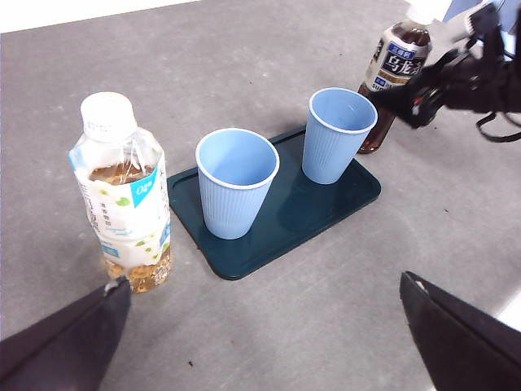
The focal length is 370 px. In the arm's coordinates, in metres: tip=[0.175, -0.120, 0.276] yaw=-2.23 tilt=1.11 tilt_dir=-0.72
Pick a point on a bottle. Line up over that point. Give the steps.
Bottle: at (116, 159)
Going straight down, the gripper lands: below the picture
Gap right in the picture ≈ -0.095 m
Gap up in the picture ≈ 0.129 m
Picture right, in the arm's axes = (cos(yaw), sin(yaw)) = (cos(-2.23), sin(-2.23)) = (-0.612, -0.790)
Picture up, in the arm's axes = (-sin(yaw), cos(yaw)) = (0.790, -0.612)
Move = gap right × picture right + gap up × picture up = -0.095 × (-0.612, -0.790) + 0.129 × (0.790, -0.612) = (0.160, -0.004) m
Target = tip + move = (0.175, -0.120) + (0.160, -0.004) = (0.335, -0.124) m
Distance to move = √(0.160² + (-0.004)²) = 0.160 m
Lined up before moving (within 0.02 m)? 0.160 ≥ 0.02, so no
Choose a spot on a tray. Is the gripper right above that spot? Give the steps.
Tray: at (301, 208)
Going straight down, the gripper lands: below the picture
Gap right in the picture ≈ 0.073 m
Gap up in the picture ≈ 0.252 m
Picture right, in the arm's axes = (cos(yaw), sin(yaw)) = (cos(-2.23), sin(-2.23)) = (-0.612, -0.790)
Picture up, in the arm's axes = (-sin(yaw), cos(yaw)) = (0.790, -0.612)
Move = gap right × picture right + gap up × picture up = 0.073 × (-0.612, -0.790) + 0.252 × (0.790, -0.612) = (0.154, -0.212) m
Target = tip + move = (0.175, -0.120) + (0.154, -0.212) = (0.329, -0.332) m
Distance to move = √(0.154² + (-0.212)²) = 0.262 m
Lined up (within 0.02 m)? 0.262 ≥ 0.02, so no
